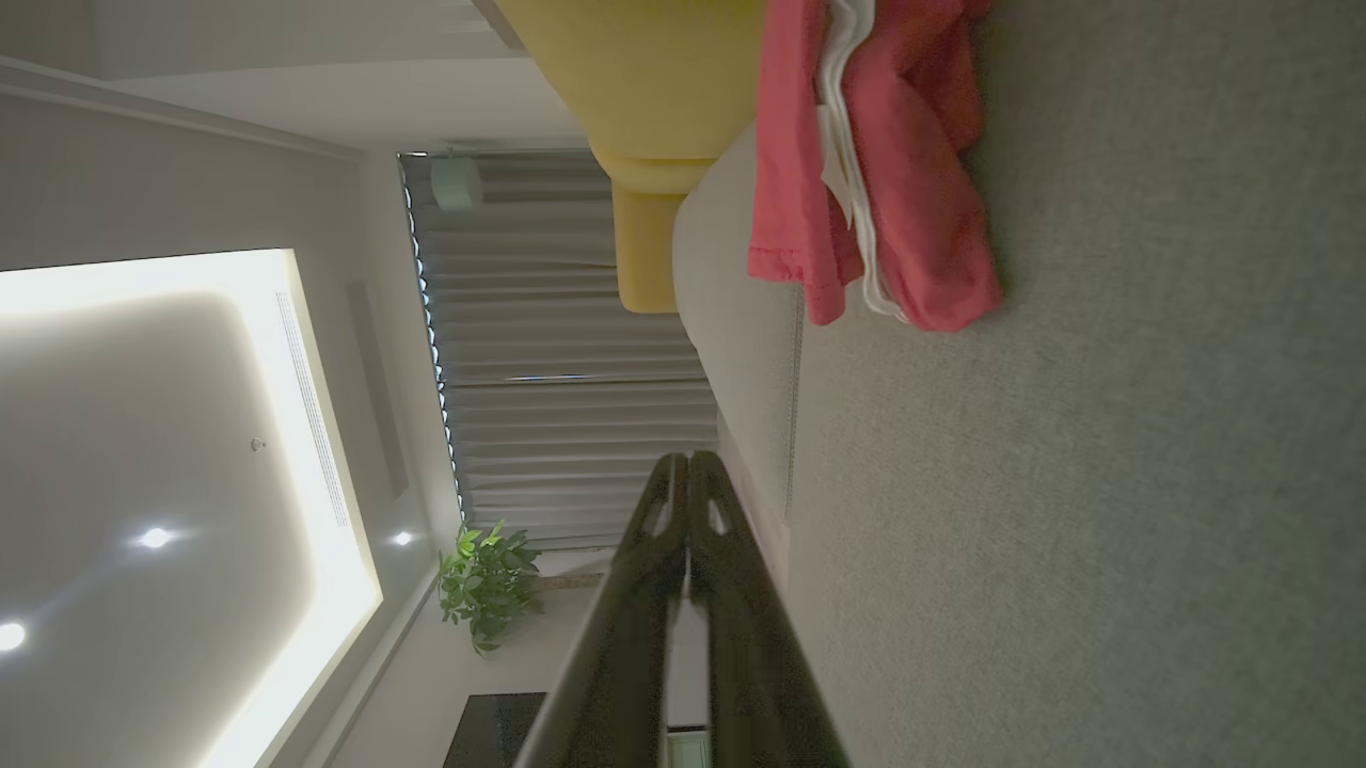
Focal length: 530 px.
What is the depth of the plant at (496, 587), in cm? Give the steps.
Real span ≈ 57.7 cm
Edge pixels: (441, 591), (531, 586)
Span in pixels = √((531 − 441)² + (591 − 586)²) = 90 px
Distance = focal length × real span / span in pixels = 530 × 57.7 / 90 = 339.8 cm
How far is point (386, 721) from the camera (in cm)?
281.5
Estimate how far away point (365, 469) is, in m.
3.352
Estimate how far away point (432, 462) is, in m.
3.950
